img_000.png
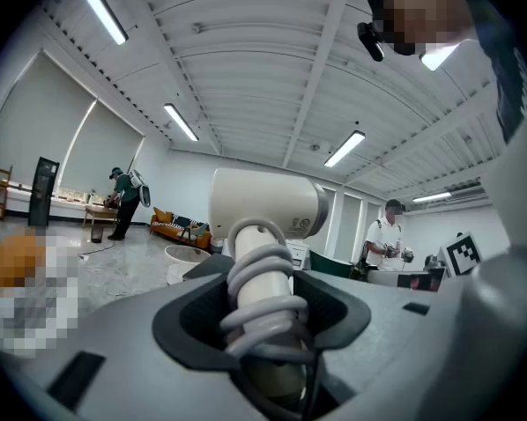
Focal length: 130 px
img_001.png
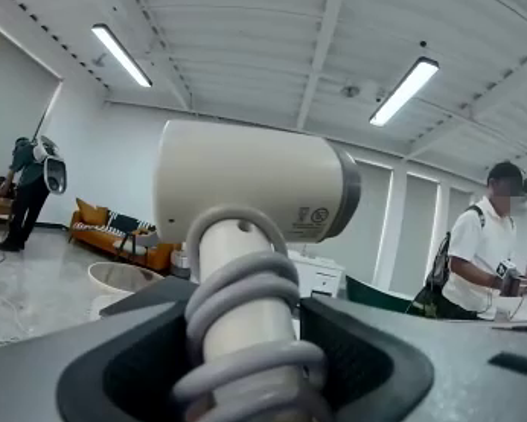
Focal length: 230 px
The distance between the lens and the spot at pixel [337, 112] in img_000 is 5 ft.
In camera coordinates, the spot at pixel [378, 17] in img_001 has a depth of 5 ft.
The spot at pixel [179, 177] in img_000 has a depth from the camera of 12 ft.
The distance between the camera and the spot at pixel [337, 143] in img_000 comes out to 7 ft.
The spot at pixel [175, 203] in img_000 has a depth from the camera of 11 ft.
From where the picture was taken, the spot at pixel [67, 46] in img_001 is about 7 ft away.
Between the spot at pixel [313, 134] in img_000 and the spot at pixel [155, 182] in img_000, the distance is 15 ft.
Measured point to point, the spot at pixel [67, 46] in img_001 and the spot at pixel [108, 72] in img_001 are 3 ft apart.
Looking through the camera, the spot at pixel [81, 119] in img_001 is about 10 ft away.
